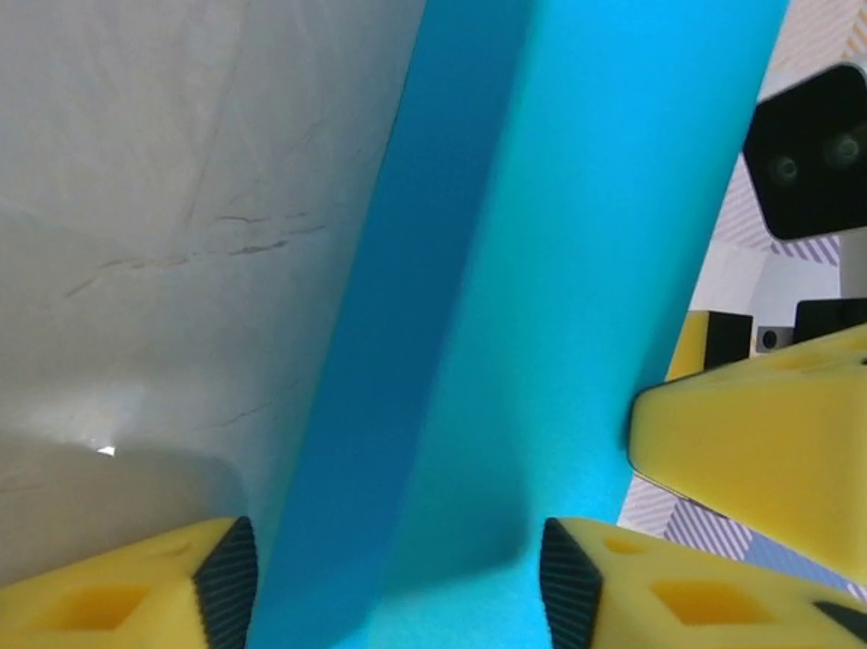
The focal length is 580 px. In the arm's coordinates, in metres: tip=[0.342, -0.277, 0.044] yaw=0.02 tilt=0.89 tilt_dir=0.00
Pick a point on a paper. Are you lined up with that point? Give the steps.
Paper: at (517, 271)
Going straight down, the gripper lands at: (396, 546)
Error right in the picture ~ 0.022 m
Error up in the picture ~ 0.042 m
Picture right, in the arm's axes = (cos(yaw), sin(yaw)) = (cos(0.02), sin(0.02)) = (1.000, 0.020)
Picture up, in the arm's axes = (-sin(yaw), cos(yaw)) = (-0.020, 1.000)
Move = error right * picture right + error up * picture up = 0.022 * (1.000, 0.020) + 0.042 * (-0.020, 1.000) = (0.021, 0.042) m
New position = tip + move = (0.342, -0.277) + (0.021, 0.042) = (0.363, -0.235) m
Distance to move = sqrt(0.021**2 + 0.042**2) = 0.047 m
Lined up (within 0.02 m)? 0.047 >= 0.02, so no
